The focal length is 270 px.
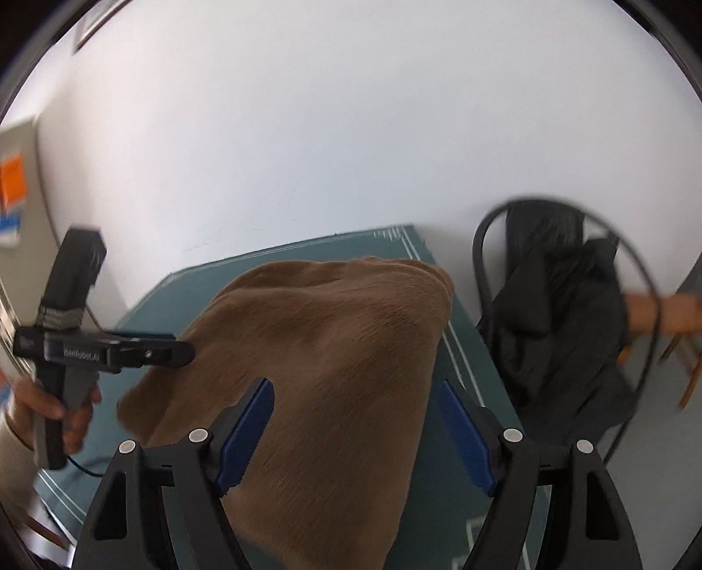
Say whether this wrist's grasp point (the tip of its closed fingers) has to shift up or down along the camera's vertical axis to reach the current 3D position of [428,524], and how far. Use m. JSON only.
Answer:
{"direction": "down", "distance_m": 0.161}

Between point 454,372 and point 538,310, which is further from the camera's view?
point 538,310

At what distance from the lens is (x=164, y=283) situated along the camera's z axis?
730 mm

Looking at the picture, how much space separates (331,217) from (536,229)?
61.6cm

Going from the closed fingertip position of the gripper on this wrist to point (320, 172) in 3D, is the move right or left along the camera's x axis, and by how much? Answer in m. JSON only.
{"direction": "left", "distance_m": 0.080}

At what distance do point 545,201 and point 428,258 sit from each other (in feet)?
1.496

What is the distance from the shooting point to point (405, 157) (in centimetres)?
59.7

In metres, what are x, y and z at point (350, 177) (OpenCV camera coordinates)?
(-0.005, -0.313, 0.627)

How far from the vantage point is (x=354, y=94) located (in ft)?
1.632

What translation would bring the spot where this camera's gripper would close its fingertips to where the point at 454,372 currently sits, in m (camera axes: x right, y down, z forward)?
(0.131, 0.052, 0.197)

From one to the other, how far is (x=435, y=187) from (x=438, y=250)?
182 millimetres

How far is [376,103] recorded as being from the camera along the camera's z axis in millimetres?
511

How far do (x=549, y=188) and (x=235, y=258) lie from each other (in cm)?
97.5

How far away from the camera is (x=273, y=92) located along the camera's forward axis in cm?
48.1

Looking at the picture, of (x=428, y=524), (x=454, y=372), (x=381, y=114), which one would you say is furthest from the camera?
(x=381, y=114)

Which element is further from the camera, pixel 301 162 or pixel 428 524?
pixel 301 162

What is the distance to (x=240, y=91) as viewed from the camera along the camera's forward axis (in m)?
0.468

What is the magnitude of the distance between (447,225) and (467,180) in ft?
0.456

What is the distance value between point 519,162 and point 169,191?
99.4 cm

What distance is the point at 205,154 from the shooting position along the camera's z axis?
559 mm

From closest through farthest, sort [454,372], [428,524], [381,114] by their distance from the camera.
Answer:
1. [428,524]
2. [454,372]
3. [381,114]

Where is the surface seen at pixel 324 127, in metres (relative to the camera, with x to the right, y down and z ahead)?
(-0.065, -0.419, 0.548)

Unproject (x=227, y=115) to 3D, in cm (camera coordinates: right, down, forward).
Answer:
(-31.0, -46.9, 50.6)

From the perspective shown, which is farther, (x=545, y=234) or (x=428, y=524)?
(x=545, y=234)

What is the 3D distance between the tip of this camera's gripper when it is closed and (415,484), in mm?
172

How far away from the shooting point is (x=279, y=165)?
0.599m

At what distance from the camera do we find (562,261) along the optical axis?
0.620 meters
